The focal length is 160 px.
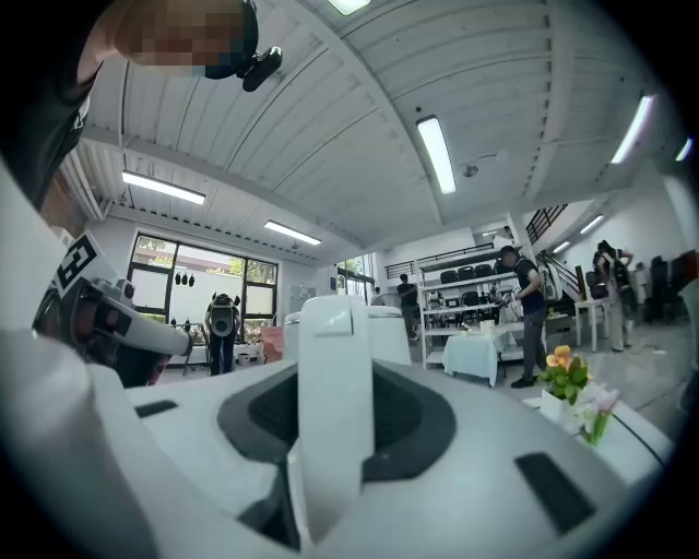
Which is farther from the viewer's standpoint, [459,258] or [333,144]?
[459,258]

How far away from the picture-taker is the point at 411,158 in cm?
157.1

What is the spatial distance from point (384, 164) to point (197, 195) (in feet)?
8.066

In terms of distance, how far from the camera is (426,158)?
66.07 inches

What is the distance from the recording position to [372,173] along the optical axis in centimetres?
198.3

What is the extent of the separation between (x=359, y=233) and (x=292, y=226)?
149.8 cm

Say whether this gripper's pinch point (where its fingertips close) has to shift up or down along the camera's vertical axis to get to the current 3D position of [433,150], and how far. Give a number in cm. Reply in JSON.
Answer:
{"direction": "up", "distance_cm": 130.8}

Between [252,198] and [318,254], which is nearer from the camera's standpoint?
[252,198]

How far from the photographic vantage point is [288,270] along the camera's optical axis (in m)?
4.599

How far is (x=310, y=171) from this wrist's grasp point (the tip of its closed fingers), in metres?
2.387

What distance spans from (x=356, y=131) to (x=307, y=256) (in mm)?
3878

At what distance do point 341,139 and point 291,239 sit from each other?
2714 mm

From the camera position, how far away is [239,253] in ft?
12.432

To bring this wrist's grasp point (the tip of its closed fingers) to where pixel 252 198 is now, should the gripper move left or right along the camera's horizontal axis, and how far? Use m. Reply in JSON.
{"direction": "left", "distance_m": 1.265}

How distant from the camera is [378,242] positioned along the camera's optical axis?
3945 mm

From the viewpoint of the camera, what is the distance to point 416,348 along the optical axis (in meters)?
3.676

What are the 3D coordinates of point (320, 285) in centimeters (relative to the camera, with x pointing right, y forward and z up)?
(-66.9, 535.0, -21.0)

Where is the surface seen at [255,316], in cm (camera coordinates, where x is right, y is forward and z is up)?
(-225.8, 400.6, -97.4)

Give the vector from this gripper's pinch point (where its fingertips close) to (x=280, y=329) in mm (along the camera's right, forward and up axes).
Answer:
(-1408, 3525, -1115)

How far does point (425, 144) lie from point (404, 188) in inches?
42.46

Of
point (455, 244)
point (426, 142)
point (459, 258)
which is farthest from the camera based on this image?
point (455, 244)

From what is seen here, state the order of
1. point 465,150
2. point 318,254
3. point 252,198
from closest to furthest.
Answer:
point 465,150, point 252,198, point 318,254

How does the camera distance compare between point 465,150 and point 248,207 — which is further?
point 248,207

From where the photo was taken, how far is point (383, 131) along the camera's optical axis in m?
1.381

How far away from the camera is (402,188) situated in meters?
2.254

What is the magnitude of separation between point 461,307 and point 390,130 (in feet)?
8.708

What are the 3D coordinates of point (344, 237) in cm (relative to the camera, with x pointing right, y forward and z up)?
(7.9, 357.8, 92.3)
